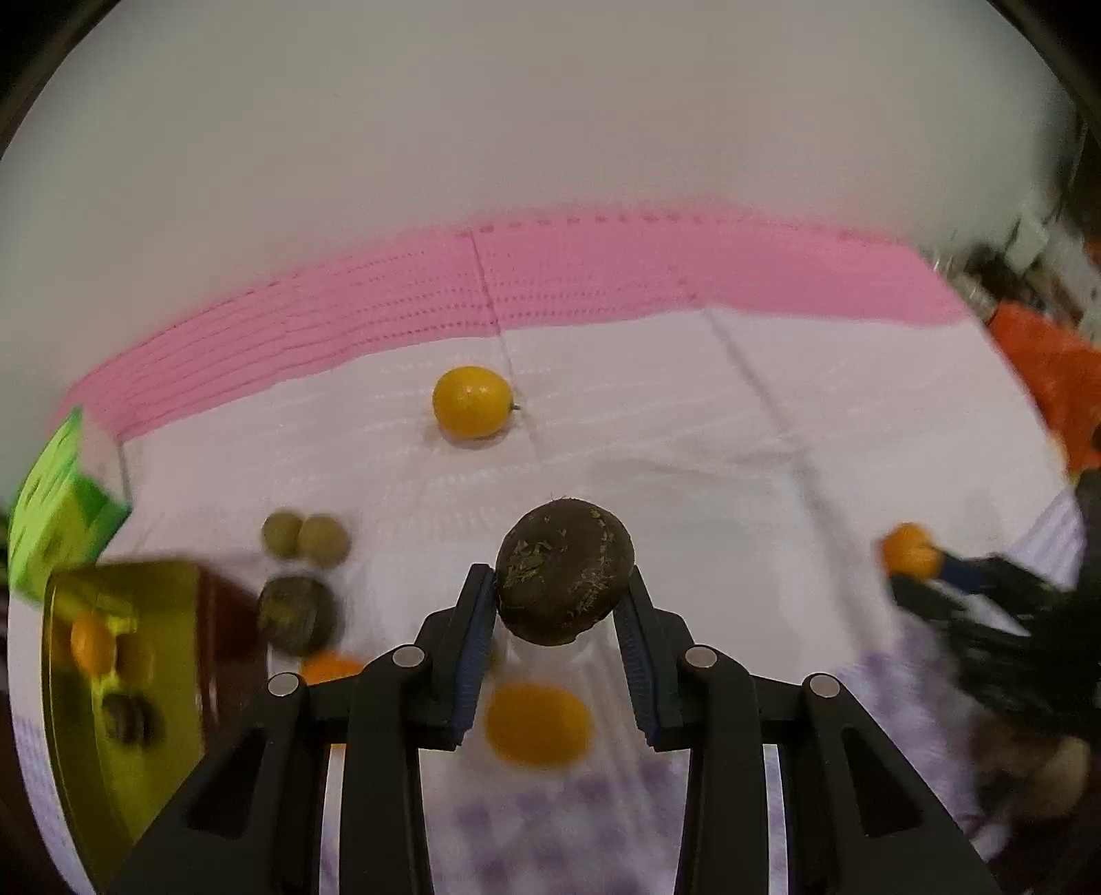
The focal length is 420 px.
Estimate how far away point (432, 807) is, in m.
0.127
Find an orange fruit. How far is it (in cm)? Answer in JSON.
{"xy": [539, 725], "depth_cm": 12.5}
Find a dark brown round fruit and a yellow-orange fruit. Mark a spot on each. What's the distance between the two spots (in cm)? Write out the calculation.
Dark brown round fruit: at (565, 573), depth ≈ 11.1 cm
Yellow-orange fruit: at (472, 401), depth ≈ 19.5 cm
Gap in the image plane ≈ 7.2 cm
Depth gap = 19.5 - 11.1 = 8.4 cm
Straight-line distance = √(gap in the image plane² + depth gap²) = √(7.2² + 8.4²) = 11.1 cm
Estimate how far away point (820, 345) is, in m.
0.275
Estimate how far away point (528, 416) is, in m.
0.226
